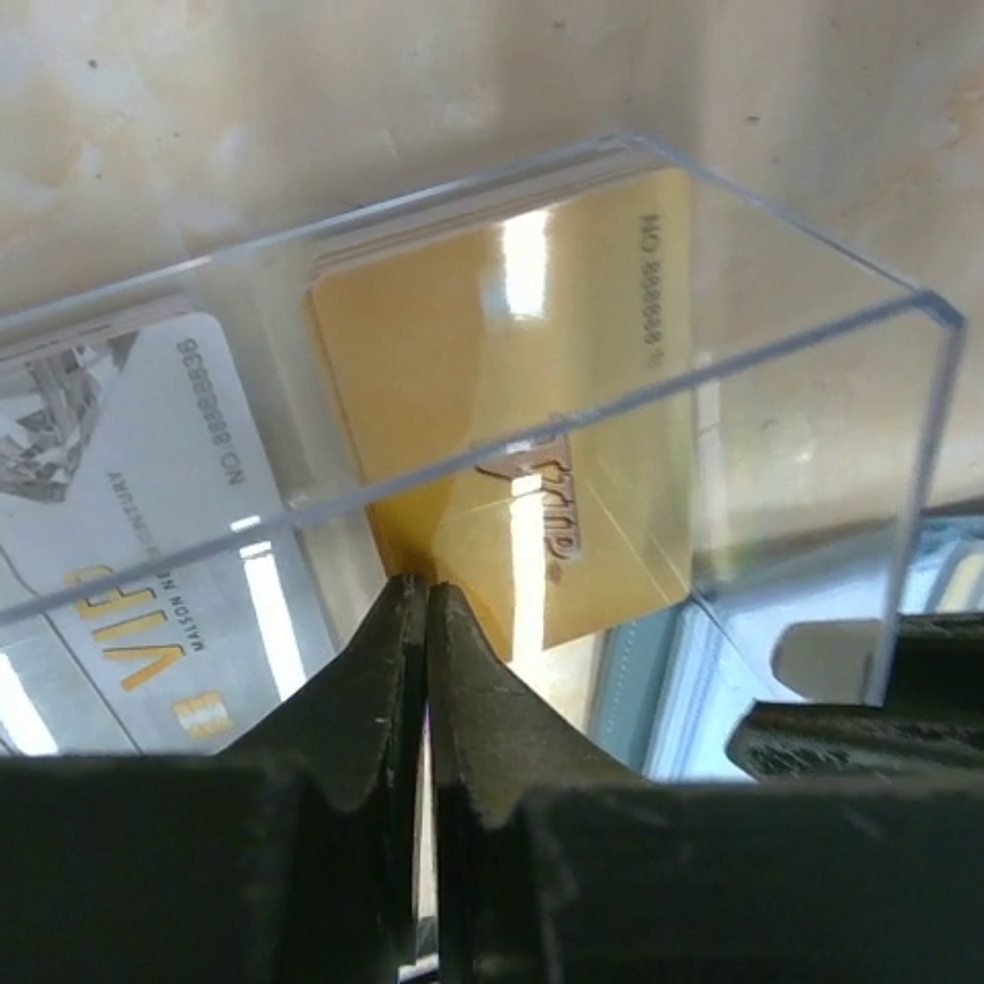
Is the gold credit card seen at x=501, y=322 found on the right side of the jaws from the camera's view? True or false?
true

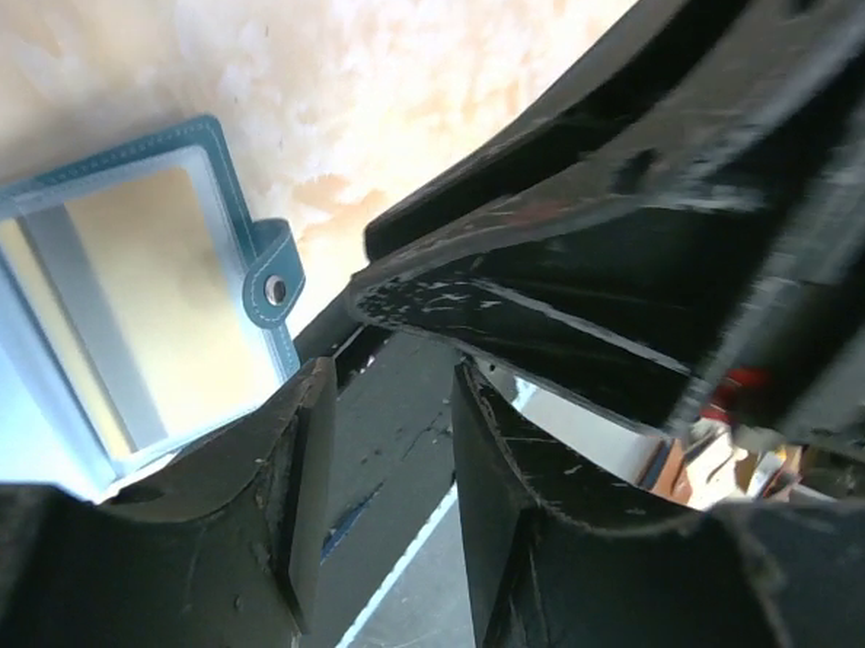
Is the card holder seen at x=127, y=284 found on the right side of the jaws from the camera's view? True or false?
false

